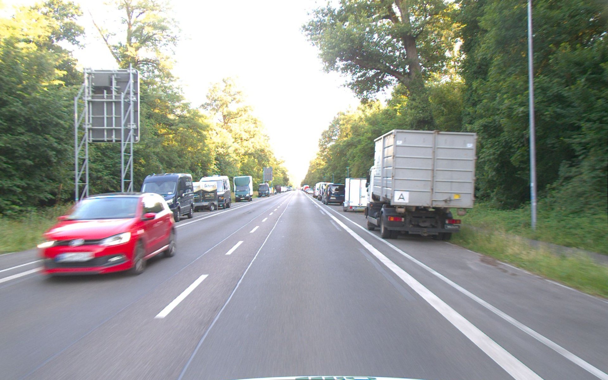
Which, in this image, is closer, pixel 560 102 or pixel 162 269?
pixel 162 269

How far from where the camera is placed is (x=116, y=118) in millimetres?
21244

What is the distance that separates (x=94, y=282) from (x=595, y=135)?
16.7 metres

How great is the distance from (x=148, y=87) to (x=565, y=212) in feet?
144

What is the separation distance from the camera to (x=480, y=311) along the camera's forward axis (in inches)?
261

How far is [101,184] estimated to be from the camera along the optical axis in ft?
117

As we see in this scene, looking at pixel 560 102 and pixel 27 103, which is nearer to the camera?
pixel 560 102

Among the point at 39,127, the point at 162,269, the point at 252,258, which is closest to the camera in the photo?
the point at 162,269

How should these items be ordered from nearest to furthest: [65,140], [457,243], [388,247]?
[388,247], [457,243], [65,140]

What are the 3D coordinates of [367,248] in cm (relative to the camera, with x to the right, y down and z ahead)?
(154, 155, 1348)

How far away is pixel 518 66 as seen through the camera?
23.3m

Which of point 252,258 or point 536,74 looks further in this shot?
point 536,74

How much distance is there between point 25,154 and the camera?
23430 millimetres

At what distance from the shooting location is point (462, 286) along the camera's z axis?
27.7 feet

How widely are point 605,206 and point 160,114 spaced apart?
39.3 meters

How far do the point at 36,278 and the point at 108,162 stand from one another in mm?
28658

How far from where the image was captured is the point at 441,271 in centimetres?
995

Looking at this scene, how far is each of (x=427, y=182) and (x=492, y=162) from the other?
13446 millimetres

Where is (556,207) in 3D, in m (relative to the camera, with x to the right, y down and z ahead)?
(9.05, 0.73, 18.70)

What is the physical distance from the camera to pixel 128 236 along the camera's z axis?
9601mm

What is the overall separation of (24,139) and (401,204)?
56.5 feet

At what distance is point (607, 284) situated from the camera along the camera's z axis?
839 centimetres

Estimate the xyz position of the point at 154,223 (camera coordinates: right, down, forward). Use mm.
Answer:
(-3154, 712, 10455)
